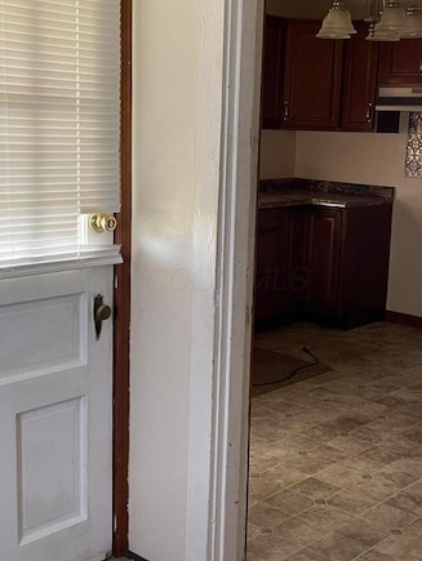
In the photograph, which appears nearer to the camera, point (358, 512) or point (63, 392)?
point (63, 392)

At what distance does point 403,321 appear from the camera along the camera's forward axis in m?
6.17

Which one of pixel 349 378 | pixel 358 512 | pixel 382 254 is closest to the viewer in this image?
pixel 358 512

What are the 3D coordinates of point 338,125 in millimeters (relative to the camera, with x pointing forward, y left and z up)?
(5950, -918, 1112)

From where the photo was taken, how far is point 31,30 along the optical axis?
232 centimetres

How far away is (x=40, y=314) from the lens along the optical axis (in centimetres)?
249

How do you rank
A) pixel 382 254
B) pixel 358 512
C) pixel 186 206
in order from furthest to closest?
pixel 382 254, pixel 358 512, pixel 186 206

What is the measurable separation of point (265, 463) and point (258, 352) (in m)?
1.69

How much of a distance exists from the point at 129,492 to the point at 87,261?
814 mm

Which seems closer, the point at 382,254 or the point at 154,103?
the point at 154,103

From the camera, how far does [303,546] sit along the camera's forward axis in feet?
9.69

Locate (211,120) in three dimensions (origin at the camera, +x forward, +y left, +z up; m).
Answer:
(2.35, 0.00, 0.45)

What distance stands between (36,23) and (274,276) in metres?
3.69

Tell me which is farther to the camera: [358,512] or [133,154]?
[358,512]

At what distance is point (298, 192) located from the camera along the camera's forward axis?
6.53 m

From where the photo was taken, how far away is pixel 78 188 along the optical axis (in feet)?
8.21

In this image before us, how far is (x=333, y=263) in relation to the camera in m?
5.84

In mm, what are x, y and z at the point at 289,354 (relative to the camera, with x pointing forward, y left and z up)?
(5328, -506, -472)

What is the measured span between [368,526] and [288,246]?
3.04m

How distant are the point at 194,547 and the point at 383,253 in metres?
3.90

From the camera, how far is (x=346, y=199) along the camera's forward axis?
19.4ft

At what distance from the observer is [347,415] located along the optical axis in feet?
14.1

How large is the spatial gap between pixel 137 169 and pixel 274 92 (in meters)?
3.62
